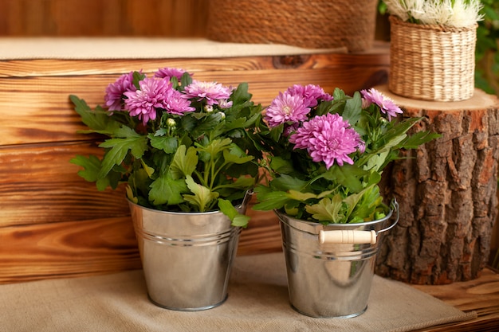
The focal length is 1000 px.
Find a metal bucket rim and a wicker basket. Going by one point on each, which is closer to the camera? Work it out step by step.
Metal bucket rim: pixel (346, 224), depth ≈ 121.6 cm
Wicker basket: pixel (431, 61), depth ≈ 138.5 cm
Comparison: 121.6 < 138.5
Closer to the camera: metal bucket rim
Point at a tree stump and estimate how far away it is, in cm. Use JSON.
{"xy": [444, 193], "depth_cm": 136.4}
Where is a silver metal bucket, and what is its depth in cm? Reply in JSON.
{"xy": [332, 263], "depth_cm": 124.0}
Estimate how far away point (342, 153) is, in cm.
117.2
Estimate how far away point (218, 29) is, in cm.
159.5
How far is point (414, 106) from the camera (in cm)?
135.9
